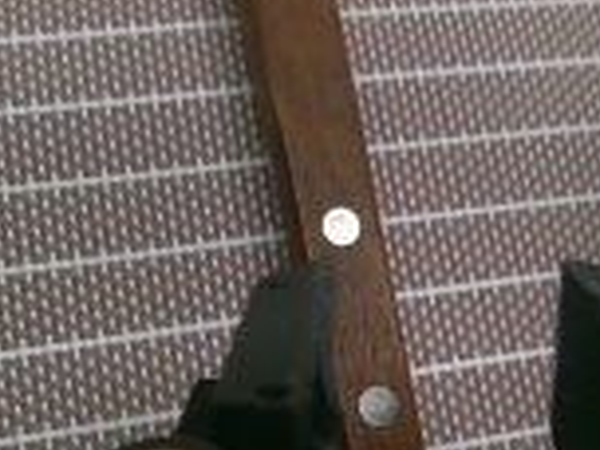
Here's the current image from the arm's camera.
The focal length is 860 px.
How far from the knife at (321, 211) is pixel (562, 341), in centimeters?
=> Close to 4.8 cm.
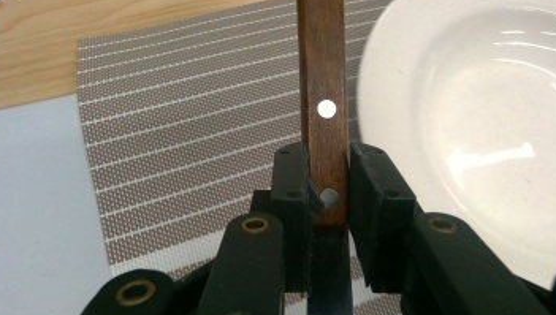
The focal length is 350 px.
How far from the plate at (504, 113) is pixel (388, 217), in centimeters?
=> Close to 17.5 cm.
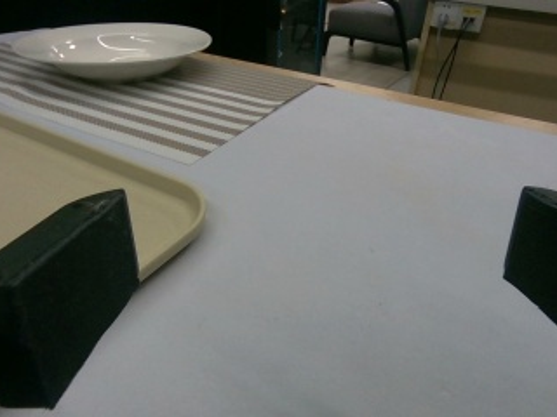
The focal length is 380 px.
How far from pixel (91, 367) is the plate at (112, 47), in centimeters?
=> Close to 47.2 cm.
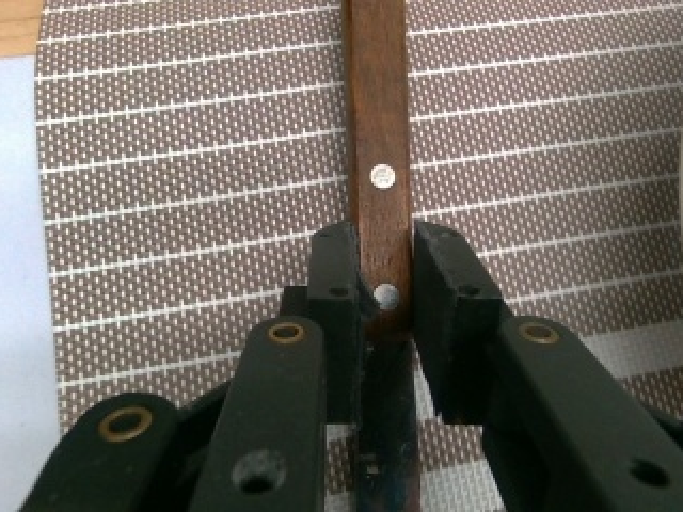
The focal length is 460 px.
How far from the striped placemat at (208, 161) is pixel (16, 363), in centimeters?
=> Close to 6.7 cm.
